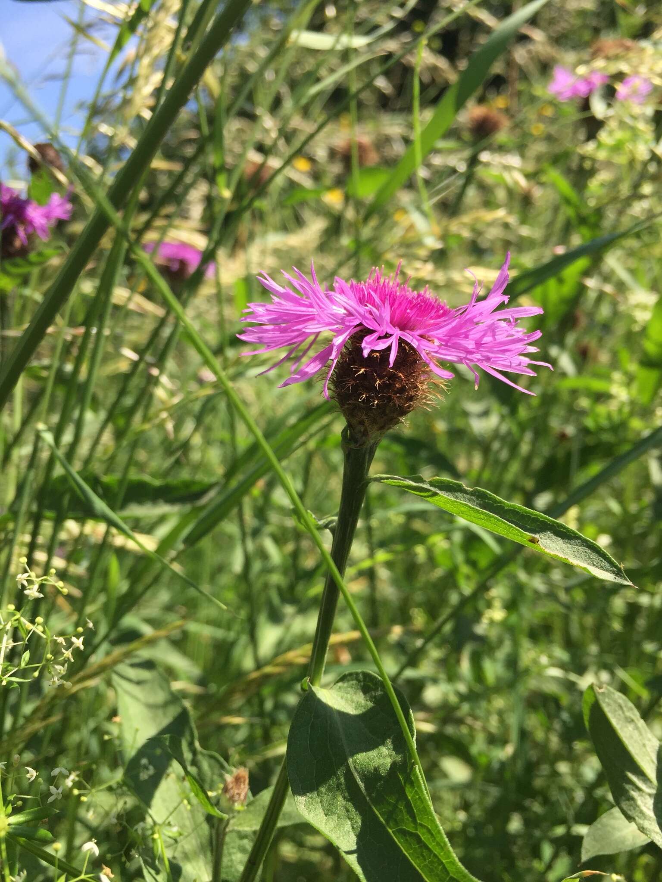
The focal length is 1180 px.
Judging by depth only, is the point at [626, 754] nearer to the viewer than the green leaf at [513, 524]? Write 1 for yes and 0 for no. 0
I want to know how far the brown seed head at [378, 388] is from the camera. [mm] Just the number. 191
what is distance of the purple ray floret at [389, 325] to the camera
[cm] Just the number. 18.9
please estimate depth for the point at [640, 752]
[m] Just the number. 0.207
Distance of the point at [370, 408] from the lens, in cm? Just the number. 19.1
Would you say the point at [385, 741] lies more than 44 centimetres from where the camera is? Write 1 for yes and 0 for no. 0
